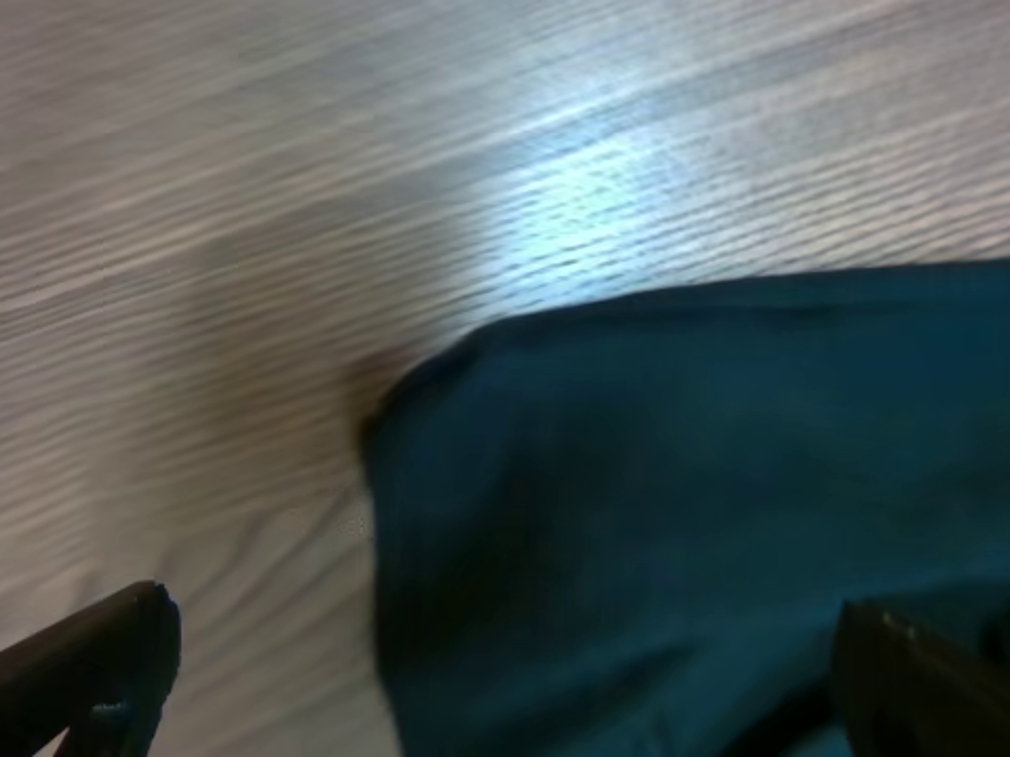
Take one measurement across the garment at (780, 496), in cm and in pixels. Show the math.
Physical span ≈ 15.6 cm
Edge pixels: (768, 279), (793, 700)
Span in the image = √((793 - 768)² + (700 - 279)²) = 422 px
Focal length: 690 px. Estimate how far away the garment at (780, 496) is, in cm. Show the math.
Distance from the camera = focal length · physical span / span in the image = 690 · 15.6 / 422 = 25.5 cm
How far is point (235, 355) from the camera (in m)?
0.226
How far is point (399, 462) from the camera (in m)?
0.232
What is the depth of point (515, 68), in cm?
21.7
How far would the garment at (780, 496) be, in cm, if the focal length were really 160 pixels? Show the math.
Distance from the camera = focal length · physical span / span in the image = 160 · 15.6 / 422 = 5.9 cm
